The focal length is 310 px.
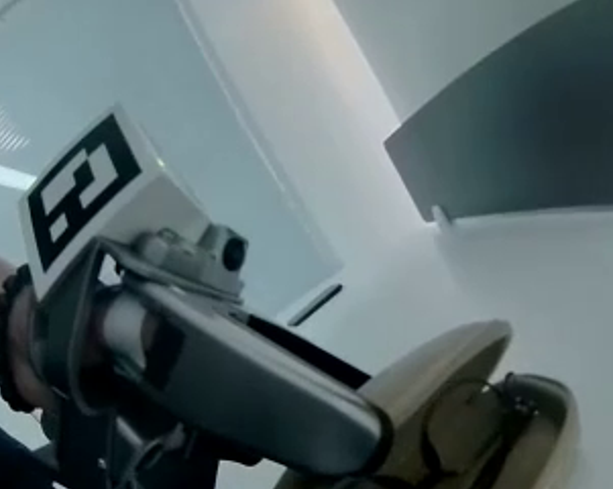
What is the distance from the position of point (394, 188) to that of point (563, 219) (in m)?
0.735

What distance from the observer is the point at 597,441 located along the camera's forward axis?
8.3 cm

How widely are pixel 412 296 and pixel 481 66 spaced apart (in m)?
0.348

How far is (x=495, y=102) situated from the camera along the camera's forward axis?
1.294 ft

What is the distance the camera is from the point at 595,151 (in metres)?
0.266

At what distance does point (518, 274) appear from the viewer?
0.292 metres

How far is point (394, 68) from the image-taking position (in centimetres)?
88.3

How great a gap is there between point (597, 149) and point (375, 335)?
0.367 m

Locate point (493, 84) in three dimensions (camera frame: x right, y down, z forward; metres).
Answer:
(0.231, -0.242, 0.381)

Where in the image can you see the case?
[453, 369]

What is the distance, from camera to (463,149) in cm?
51.7

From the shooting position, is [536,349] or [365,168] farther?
[365,168]

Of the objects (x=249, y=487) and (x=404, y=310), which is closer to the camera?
(x=249, y=487)

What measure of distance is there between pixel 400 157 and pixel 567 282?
0.591 m

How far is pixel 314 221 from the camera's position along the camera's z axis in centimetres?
108.6

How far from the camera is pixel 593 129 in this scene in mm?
258

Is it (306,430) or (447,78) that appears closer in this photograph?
(306,430)

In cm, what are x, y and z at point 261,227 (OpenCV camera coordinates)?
(-14.5, -5.7, 109.6)
